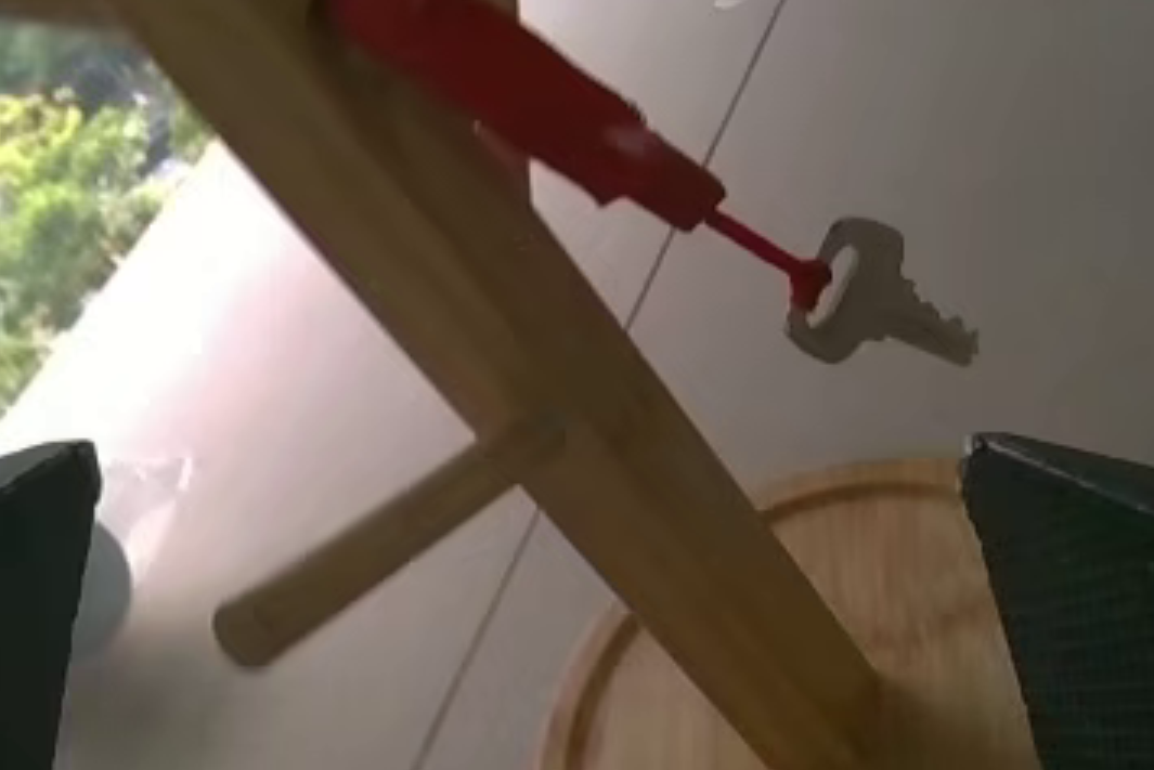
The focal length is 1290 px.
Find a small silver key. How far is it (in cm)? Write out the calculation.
Position in the image: (876, 307)
Edge pixels: (882, 340), (885, 227)
Span in pixels = sqrt((885 - 882)^2 + (340 - 227)^2) = 113 px
Actual span: about 1.7 cm
Depth = focal length * actual span / span in pixels = 1290 * 1.7 / 113 = 19.4 cm
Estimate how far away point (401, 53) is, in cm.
15.3
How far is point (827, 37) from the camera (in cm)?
42.2
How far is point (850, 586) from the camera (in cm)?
25.9
